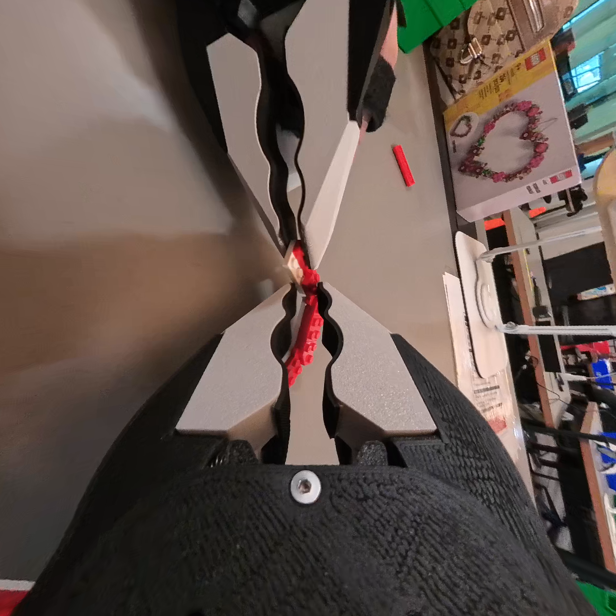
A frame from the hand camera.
the surface at [511, 224] vs the surface at [44, 410] nearer - the surface at [44, 410]
the surface at [520, 490] observed depth - 2.1 inches
nearest to cam (the surface at [562, 343]|the surface at [11, 552]) - the surface at [11, 552]
viewer distance to the surface at [608, 307] - 97.0 inches
